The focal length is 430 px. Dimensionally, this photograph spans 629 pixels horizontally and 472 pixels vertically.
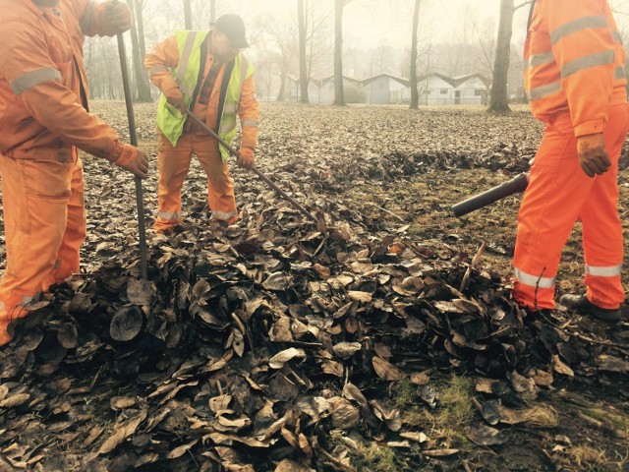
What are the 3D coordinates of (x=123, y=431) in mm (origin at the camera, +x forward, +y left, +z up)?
(2084, 922, -941)

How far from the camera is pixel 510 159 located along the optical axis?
760 centimetres

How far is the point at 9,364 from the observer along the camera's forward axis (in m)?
2.56

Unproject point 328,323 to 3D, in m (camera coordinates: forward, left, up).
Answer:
(2.90, -0.10, -0.58)

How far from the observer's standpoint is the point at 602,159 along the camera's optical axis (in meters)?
2.40

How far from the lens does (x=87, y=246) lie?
4434 mm

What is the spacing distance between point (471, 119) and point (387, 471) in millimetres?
16209

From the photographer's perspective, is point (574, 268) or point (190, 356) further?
point (574, 268)

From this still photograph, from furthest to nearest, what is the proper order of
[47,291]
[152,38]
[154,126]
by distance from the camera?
[152,38], [154,126], [47,291]

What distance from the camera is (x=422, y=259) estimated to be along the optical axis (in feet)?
12.5

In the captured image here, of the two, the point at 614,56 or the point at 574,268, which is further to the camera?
the point at 574,268

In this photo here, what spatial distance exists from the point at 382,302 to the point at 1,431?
2262mm

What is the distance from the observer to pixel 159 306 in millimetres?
2867

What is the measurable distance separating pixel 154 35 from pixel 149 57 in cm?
5547

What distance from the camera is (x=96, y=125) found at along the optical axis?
259 cm

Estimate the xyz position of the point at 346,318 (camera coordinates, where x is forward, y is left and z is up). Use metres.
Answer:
(2.91, -0.22, -0.55)

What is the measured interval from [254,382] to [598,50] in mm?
2623

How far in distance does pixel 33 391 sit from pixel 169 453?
101 centimetres

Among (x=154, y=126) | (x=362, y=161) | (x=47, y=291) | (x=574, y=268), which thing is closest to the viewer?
(x=47, y=291)

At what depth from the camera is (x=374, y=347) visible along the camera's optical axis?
2693mm

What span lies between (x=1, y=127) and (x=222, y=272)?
1597 millimetres

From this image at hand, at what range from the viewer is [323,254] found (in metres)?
3.92

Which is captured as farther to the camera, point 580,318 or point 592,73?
point 580,318
